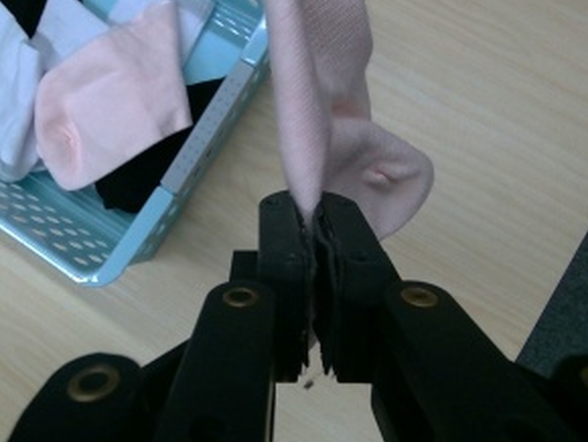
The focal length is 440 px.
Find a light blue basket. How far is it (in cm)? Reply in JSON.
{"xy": [90, 240], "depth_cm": 28.7}
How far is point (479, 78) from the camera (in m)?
0.30
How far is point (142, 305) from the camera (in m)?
0.31
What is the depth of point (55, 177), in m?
0.30
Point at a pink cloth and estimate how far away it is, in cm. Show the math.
Location: (112, 98)
Edges: (39, 143), (180, 58)
Size in the image = √((180 - 39)² + (143 - 58)²) = 165 px
Actual size ≈ 11.0 cm
Distance = focal length × actual size / size in the image = 440 × 11.0 / 165 = 29.3 cm
